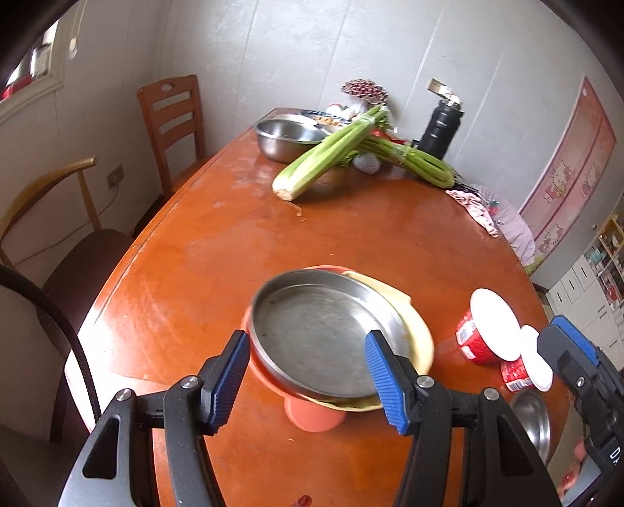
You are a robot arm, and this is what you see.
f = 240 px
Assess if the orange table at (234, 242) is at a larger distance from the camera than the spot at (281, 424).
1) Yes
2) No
1
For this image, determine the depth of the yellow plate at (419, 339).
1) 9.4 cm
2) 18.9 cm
2
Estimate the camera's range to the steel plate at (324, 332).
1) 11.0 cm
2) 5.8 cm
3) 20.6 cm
3
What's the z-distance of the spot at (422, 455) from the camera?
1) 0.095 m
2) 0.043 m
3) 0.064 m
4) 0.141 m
2
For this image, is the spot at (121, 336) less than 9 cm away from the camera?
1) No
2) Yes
1
